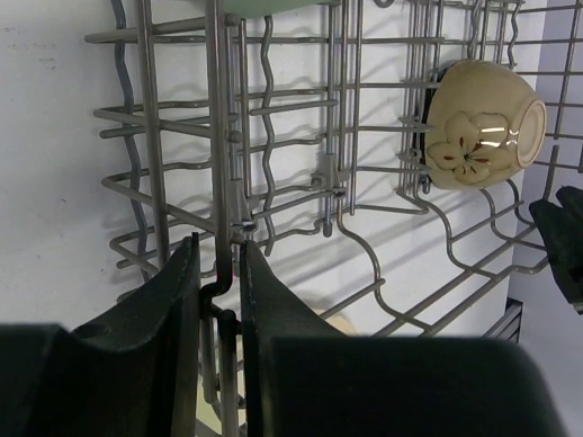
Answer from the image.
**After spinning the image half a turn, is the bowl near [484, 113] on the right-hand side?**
no

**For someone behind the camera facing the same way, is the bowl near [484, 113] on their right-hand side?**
yes

